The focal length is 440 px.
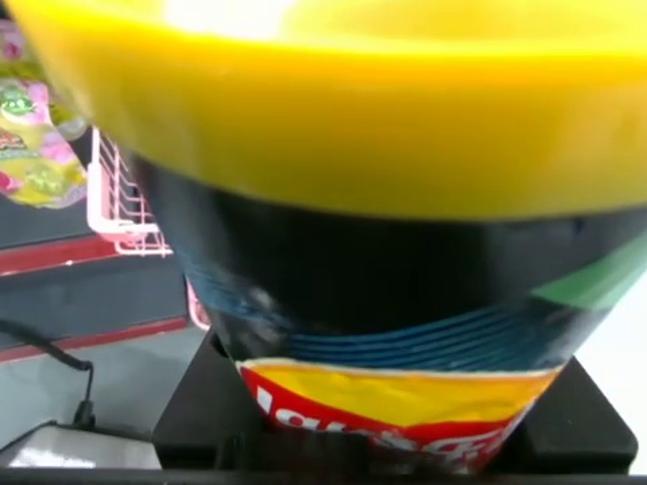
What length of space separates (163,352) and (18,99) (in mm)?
713

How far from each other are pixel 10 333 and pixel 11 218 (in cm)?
44.6

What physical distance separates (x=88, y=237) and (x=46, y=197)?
0.077 meters

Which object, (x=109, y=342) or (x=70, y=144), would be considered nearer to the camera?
(x=70, y=144)

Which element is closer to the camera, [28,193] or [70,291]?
[28,193]

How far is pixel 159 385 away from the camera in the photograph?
1.064 metres

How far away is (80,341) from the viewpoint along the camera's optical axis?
3.213ft

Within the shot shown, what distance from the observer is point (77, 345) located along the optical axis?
0.986 metres

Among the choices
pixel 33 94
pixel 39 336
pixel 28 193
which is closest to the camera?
pixel 33 94

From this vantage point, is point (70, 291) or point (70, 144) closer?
point (70, 144)

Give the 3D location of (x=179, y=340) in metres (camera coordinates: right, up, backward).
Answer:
(-0.347, -0.238, -1.085)

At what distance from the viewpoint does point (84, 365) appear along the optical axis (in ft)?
3.350

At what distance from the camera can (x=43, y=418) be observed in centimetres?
100.3

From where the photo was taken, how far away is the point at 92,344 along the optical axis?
3.267 feet

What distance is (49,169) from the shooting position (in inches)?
23.25

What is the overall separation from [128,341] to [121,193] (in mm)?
700

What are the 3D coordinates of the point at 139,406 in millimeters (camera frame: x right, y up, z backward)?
(-430, -385, -1049)

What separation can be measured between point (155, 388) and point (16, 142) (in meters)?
0.697

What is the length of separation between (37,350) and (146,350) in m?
0.221

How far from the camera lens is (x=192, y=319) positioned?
1.016 m

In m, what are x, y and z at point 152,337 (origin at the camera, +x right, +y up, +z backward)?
(-0.410, -0.230, -1.079)

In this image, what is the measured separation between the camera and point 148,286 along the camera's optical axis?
3.328 ft

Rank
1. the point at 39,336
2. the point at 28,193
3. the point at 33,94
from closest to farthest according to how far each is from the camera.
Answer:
the point at 33,94, the point at 28,193, the point at 39,336
